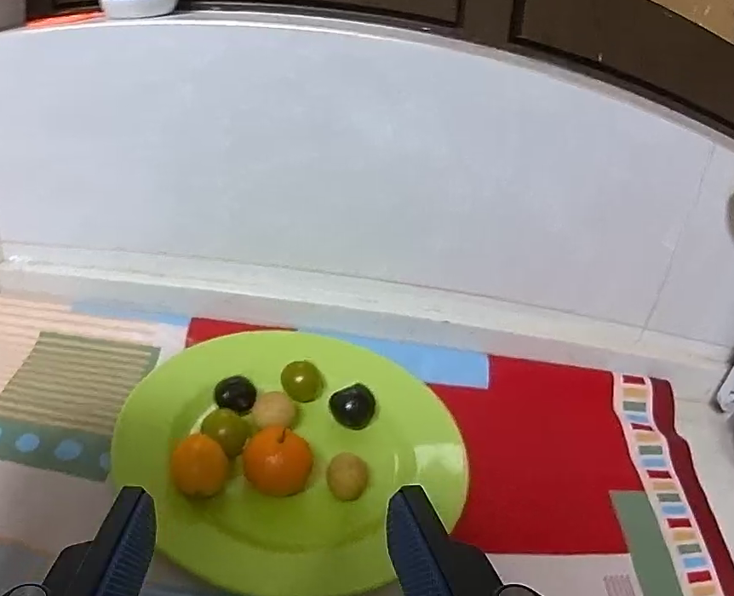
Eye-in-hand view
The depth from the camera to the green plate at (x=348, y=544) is 256 millimeters.
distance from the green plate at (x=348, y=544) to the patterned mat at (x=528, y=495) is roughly 134 millimeters
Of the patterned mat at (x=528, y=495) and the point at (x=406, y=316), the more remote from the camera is the point at (x=406, y=316).
